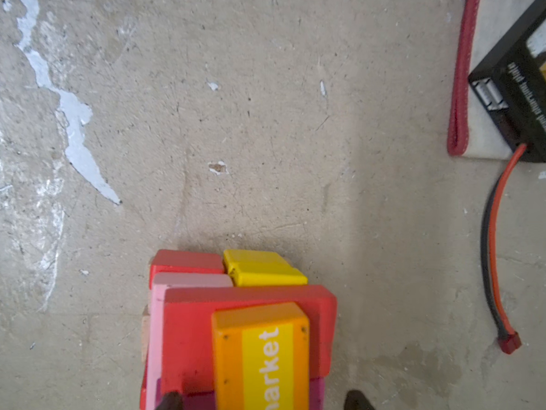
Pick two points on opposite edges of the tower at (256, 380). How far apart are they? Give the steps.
Actual size ≈ 6.6 cm
Opposite edges: (144, 369), (323, 388)
Size in pixels = √((323 − 144)² + (388 − 369)²) = 180 px
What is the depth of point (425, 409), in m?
0.227
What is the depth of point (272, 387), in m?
0.095
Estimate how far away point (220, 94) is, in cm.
16.0
